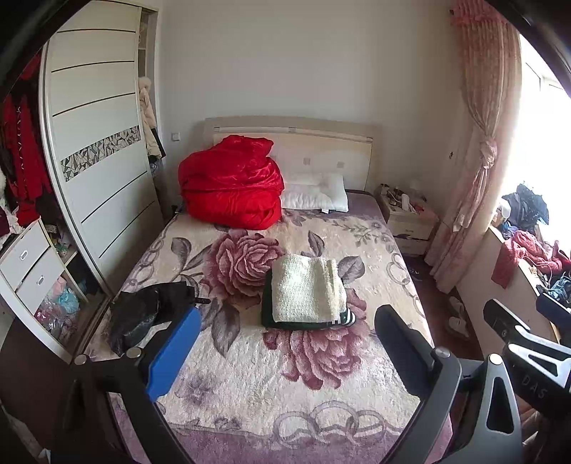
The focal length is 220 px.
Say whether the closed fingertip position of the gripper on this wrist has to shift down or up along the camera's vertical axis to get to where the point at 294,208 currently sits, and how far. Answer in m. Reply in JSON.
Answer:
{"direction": "up", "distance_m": 0.237}

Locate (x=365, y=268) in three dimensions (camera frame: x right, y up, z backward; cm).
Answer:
(35.1, -11.3, -91.6)

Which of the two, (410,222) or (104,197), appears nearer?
(104,197)

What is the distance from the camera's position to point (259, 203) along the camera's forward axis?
1088mm

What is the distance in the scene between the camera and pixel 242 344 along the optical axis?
0.62m

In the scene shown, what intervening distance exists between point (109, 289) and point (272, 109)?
5.840 ft

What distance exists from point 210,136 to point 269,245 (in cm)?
113.1

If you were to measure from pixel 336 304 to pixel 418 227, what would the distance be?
1348mm

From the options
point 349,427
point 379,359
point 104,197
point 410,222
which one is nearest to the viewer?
point 349,427

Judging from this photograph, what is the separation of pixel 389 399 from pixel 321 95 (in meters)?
1.82

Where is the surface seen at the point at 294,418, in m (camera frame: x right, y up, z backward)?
(0.023, -0.448, -0.431)

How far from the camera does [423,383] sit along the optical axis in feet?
0.20

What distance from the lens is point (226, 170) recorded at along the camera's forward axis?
3.602 ft

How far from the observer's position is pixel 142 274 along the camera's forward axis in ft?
2.66

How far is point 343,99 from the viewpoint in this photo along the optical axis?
1.39 metres

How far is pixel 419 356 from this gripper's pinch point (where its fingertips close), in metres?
0.08

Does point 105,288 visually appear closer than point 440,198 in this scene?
Yes

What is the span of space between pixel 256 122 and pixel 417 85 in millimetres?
1383

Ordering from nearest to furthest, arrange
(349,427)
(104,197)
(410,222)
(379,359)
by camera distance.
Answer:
(349,427) < (379,359) < (104,197) < (410,222)

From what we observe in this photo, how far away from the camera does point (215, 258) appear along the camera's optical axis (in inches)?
36.49

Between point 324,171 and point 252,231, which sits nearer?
point 252,231

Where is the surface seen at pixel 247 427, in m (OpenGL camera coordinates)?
(-0.096, -0.476, -0.411)

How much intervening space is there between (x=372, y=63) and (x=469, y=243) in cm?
158.9

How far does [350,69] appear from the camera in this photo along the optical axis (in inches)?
48.83

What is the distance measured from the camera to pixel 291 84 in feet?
4.45

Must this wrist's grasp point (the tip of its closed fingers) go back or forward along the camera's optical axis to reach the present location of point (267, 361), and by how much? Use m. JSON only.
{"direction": "forward", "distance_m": 0.448}

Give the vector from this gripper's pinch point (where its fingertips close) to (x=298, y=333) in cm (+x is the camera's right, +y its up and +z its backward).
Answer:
(4.3, -25.6, -52.7)
